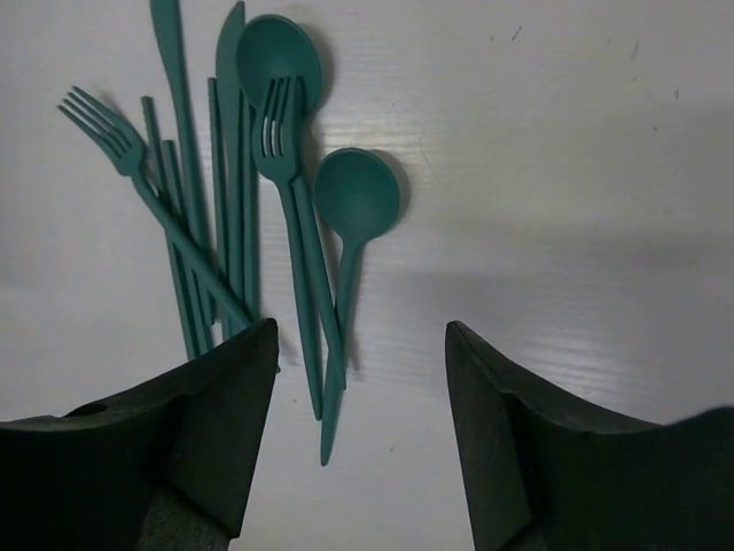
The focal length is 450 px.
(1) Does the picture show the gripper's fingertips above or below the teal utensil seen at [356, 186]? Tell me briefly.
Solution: In the picture, the gripper's fingertips are below the teal utensil seen at [356, 186].
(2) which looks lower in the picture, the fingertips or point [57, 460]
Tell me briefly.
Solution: In the picture, point [57, 460] appears lower than the fingertips.
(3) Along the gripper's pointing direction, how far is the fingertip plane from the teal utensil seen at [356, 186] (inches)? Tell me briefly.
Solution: Close to 3.2 in.
